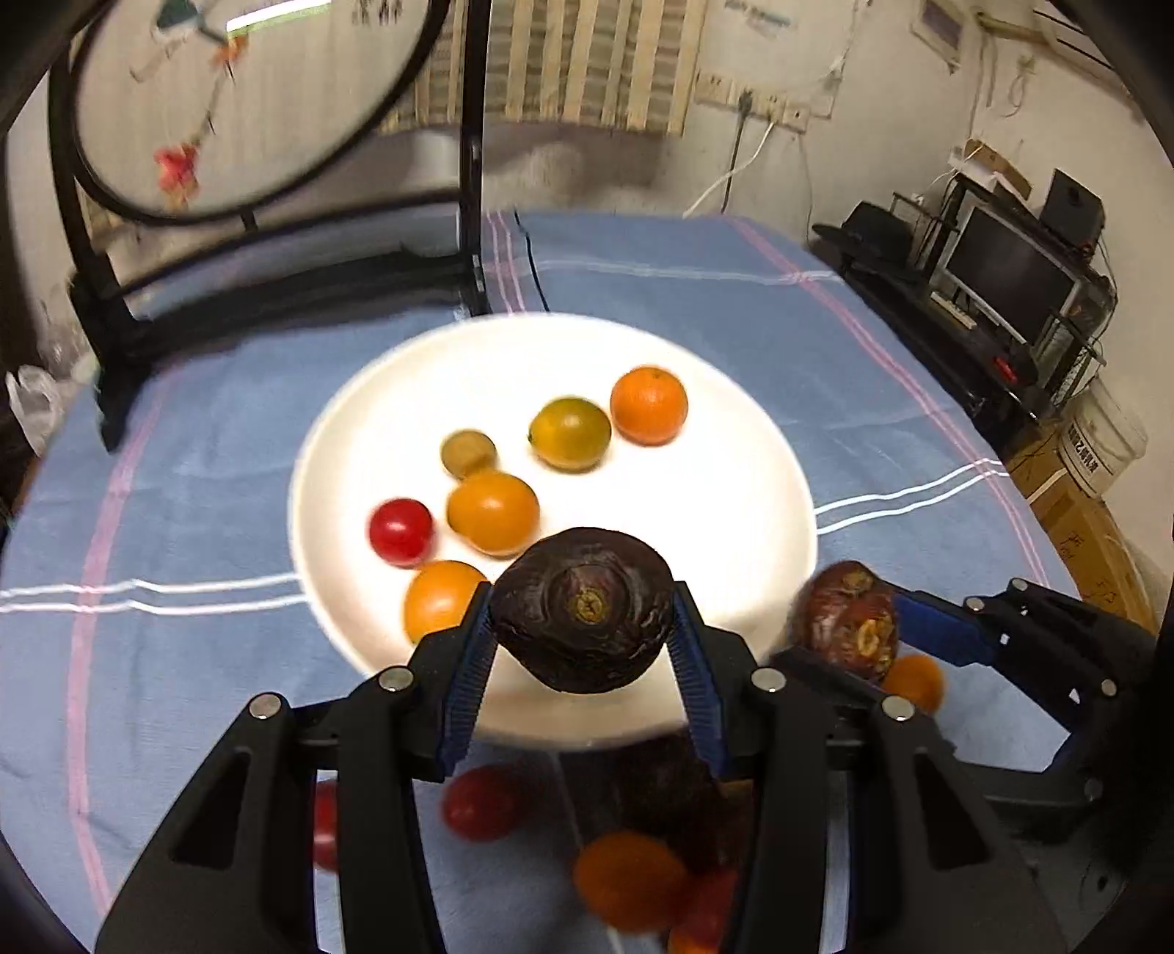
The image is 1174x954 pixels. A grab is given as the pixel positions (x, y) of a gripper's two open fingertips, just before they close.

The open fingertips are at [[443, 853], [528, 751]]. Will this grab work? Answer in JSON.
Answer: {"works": false, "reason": "blocked"}

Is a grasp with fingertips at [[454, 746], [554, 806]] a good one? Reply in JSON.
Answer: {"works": false, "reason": "blocked"}

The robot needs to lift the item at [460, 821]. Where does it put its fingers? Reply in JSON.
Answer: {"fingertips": [[429, 760], [546, 845]]}

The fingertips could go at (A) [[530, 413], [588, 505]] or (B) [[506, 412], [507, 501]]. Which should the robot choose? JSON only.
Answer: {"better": "A", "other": "slips"}

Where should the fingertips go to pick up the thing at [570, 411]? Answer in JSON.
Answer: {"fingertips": [[505, 452], [629, 452]]}

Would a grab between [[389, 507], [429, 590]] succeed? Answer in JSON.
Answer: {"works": true}

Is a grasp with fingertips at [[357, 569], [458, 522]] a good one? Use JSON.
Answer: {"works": false, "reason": "blocked"}

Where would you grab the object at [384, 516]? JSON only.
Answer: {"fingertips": [[399, 613], [409, 489]]}

